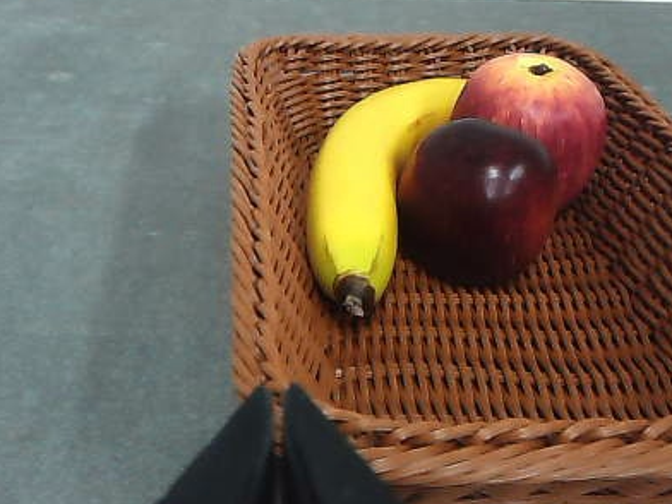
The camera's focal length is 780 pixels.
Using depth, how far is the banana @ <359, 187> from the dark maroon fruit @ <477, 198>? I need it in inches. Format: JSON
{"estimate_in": 1.8}
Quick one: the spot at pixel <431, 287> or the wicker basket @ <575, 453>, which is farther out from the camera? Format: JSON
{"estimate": "spot at pixel <431, 287>"}
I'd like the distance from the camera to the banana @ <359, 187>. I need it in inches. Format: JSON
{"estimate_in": 12.5}
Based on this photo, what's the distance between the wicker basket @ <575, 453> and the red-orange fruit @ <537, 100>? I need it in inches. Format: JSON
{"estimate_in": 7.5}
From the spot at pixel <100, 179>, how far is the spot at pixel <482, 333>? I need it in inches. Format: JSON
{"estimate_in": 8.7}
